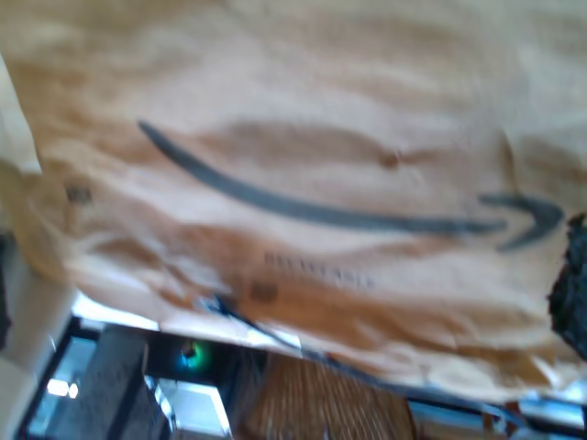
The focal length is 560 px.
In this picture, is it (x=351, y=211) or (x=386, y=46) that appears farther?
(x=351, y=211)

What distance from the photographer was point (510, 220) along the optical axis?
36.2 centimetres

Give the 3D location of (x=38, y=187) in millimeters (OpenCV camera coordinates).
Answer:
(-189, -27, 421)

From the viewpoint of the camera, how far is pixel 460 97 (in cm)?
29.3

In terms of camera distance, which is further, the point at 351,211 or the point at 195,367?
the point at 195,367

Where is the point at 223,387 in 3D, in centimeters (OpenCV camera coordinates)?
(-20.6, 49.6, 169.9)

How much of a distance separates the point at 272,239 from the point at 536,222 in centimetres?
18.4

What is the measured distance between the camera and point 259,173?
36.9 centimetres

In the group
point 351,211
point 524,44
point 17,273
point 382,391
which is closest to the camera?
point 524,44

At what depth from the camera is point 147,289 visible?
51.2cm

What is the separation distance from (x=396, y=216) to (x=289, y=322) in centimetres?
17.0

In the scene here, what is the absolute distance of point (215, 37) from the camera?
28.9cm

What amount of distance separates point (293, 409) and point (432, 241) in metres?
1.166

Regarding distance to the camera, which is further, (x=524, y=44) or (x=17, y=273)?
(x=17, y=273)

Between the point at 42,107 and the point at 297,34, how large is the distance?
17.8 centimetres

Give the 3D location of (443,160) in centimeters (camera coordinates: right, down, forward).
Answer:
(9.0, -3.7, 33.2)

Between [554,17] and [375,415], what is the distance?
1355 millimetres

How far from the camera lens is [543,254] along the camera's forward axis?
38.3 centimetres

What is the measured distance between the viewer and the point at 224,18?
27.9cm

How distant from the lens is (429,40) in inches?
10.58

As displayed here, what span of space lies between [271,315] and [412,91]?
0.271 metres

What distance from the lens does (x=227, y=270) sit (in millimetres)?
476

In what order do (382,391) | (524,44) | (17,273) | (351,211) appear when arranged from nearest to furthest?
1. (524,44)
2. (351,211)
3. (17,273)
4. (382,391)
